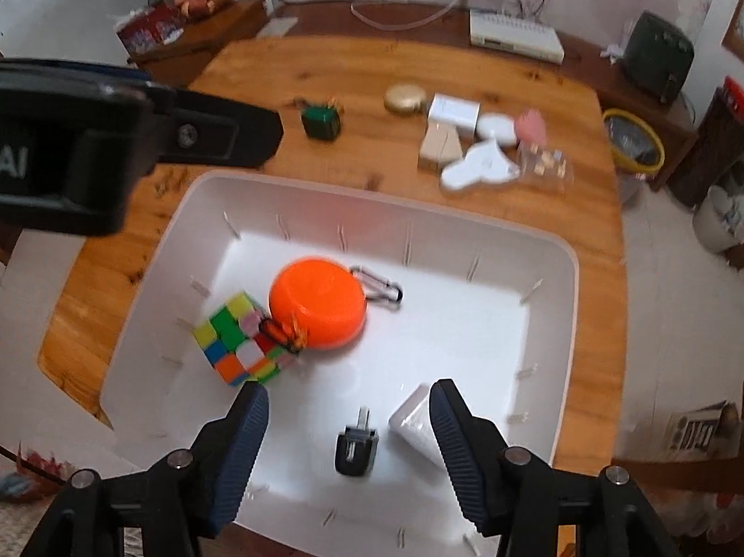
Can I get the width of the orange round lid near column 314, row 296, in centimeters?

My estimate is 7.5 centimeters.

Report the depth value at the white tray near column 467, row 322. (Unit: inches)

Roughly 11.4 inches from the viewpoint.

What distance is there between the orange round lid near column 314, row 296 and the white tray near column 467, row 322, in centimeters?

Best guess: 13.1 centimeters.

